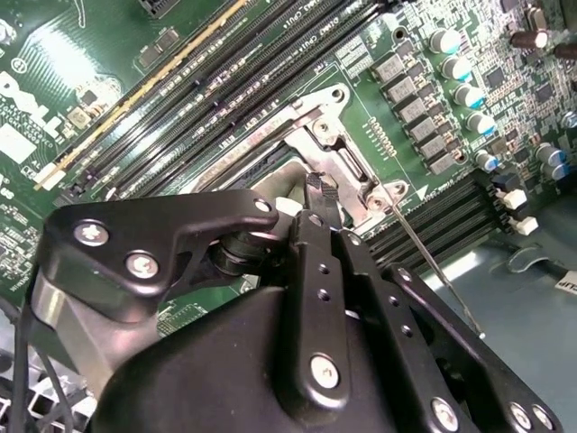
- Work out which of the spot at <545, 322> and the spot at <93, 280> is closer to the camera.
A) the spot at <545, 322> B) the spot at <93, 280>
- B)
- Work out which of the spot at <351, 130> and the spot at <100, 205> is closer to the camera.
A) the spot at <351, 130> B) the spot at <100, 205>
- B)
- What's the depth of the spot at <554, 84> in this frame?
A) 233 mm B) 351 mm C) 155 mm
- C)
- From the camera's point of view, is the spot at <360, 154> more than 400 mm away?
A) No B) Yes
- A)
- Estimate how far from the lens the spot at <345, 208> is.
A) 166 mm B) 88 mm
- A)
